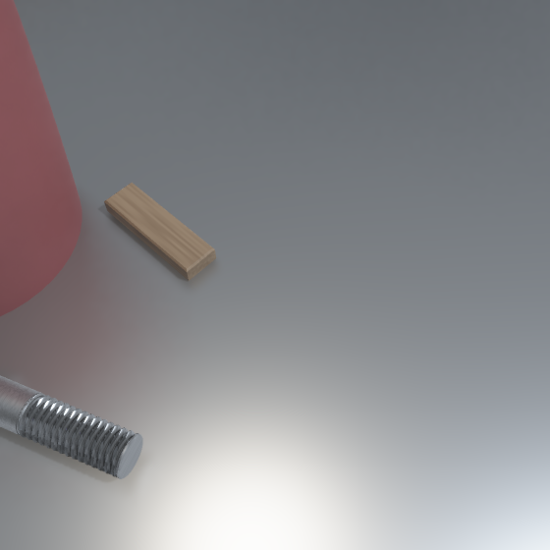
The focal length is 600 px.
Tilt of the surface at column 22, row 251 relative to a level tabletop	86 degrees
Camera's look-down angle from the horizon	56 degrees
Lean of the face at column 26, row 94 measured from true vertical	2 degrees
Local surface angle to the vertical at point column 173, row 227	90 degrees
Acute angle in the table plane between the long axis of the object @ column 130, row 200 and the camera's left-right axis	44 degrees
